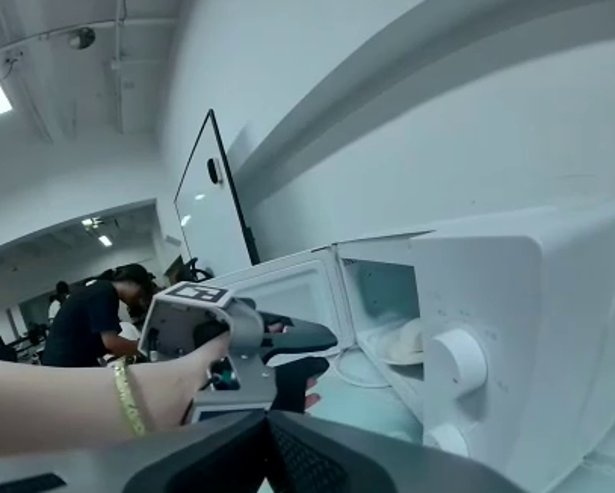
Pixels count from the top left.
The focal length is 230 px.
(1) Figure out the depth difference between point (295, 283) and the closer point (165, 366)
A: 81 centimeters
B: 176 centimeters
C: 37 centimeters
Solution: C
(2) Check if point (239, 206) is closer to camera than point (416, 359).
A: No
B: Yes
Solution: A
(3) What's the depth to point (88, 120)?
A: 199 centimeters
B: 422 centimeters
C: 94 centimeters
Solution: A
(4) Please determine how far apart point (169, 398) and point (203, 383) are.
A: 5 centimeters
B: 3 centimeters
Solution: B
(5) Can you see whether point (203, 383) or point (169, 398) is farther from the camera?
A: point (169, 398)
B: point (203, 383)
Solution: B
(6) What's the straight distance from point (239, 206) over to point (88, 120)?
A: 297 centimeters
B: 620 centimeters
C: 1295 centimeters
Solution: A
(7) what's the real distance point (416, 359) to point (165, 366)
A: 35 centimeters
B: 21 centimeters
C: 99 centimeters
D: 59 centimeters
Solution: A
